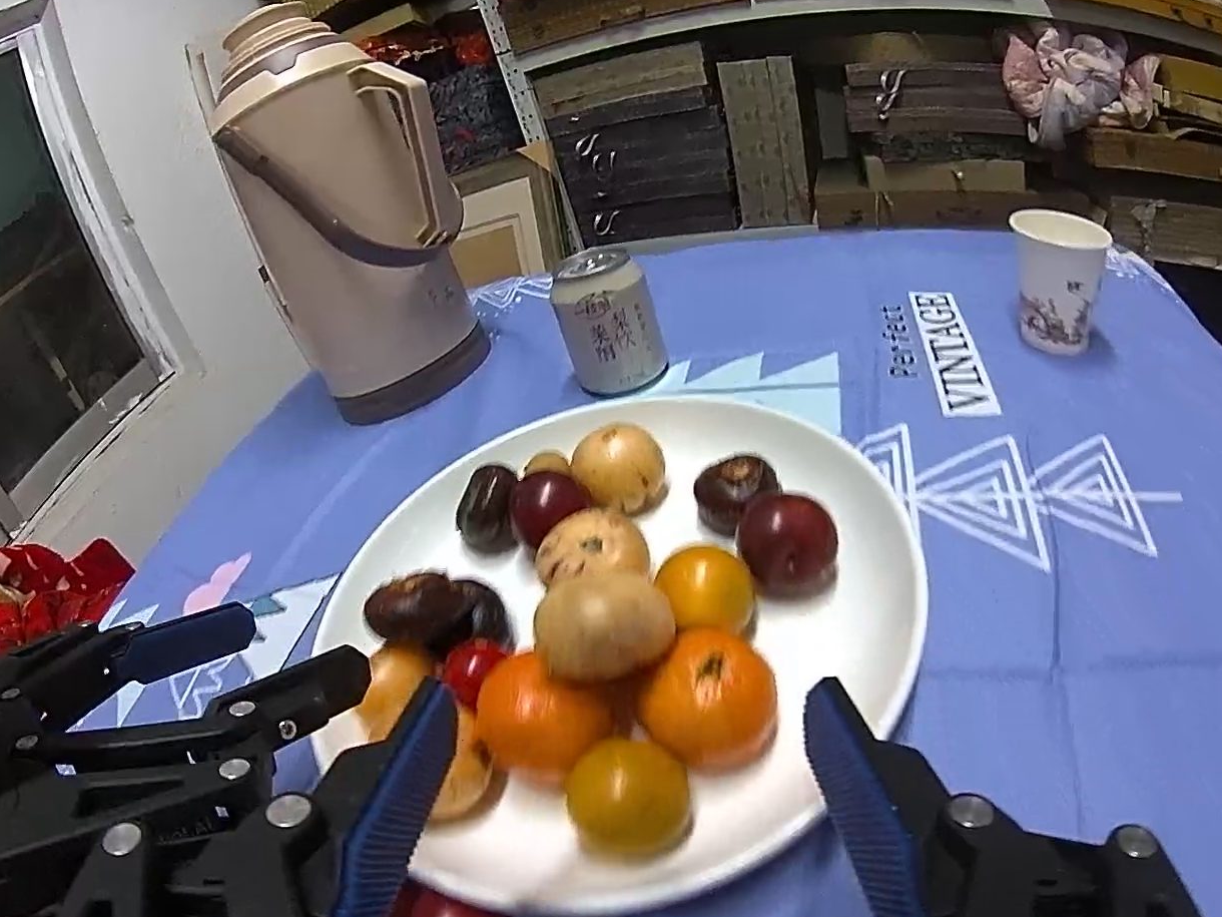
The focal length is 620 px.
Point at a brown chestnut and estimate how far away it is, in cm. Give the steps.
Position in the image: (724, 486)
Opposite edges: (701, 519), (762, 459)
Span in the image = √((762 − 701)² + (519 − 459)²) = 86 px
Real span ≈ 3.9 cm
Depth = focal length × real span / span in the image = 620 × 3.9 / 86 = 28.1 cm
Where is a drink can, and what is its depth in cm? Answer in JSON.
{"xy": [601, 301], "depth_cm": 36.6}
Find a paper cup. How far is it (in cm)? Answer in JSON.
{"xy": [1058, 247], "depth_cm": 27.4}
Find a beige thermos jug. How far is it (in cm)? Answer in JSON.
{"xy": [324, 138], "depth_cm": 34.9}
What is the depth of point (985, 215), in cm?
99.5
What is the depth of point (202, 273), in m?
1.123
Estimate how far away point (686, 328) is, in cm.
45.9
